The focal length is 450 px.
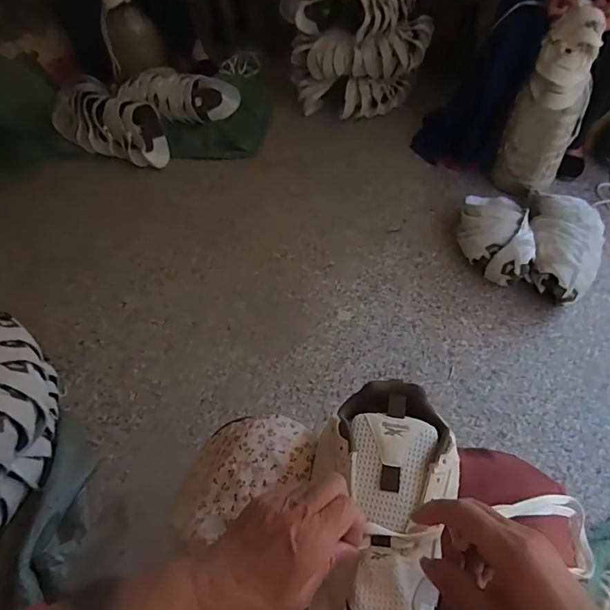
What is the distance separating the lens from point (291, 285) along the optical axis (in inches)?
46.03

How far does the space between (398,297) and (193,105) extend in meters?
1.080

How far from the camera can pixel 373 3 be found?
1514mm

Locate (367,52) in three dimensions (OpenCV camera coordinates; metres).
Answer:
(0.221, -0.877, 1.595)

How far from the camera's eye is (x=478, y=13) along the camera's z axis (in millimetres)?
1669

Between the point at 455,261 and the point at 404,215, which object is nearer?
the point at 455,261

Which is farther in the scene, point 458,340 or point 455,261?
point 455,261

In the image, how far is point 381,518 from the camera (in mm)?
344

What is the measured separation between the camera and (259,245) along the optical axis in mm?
1280

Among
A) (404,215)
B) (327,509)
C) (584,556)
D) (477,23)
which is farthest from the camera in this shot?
(477,23)

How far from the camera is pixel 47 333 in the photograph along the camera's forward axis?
1.089 metres

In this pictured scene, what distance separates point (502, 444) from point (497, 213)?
1.931ft

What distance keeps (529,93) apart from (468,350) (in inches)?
28.71

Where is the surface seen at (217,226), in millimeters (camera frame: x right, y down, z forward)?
(-258, -231, 1362)

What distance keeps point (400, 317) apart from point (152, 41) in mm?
1427

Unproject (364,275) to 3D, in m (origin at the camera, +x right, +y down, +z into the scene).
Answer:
(0.159, -0.076, 1.175)

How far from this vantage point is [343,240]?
4.139 feet

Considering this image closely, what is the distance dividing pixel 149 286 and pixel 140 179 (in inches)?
19.77

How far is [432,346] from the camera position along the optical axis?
1.025 metres

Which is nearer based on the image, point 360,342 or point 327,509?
point 327,509

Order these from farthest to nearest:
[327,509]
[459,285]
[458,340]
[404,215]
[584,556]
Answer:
1. [404,215]
2. [459,285]
3. [458,340]
4. [584,556]
5. [327,509]

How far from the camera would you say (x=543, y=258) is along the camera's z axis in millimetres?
1061

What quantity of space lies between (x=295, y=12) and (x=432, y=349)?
4.304ft
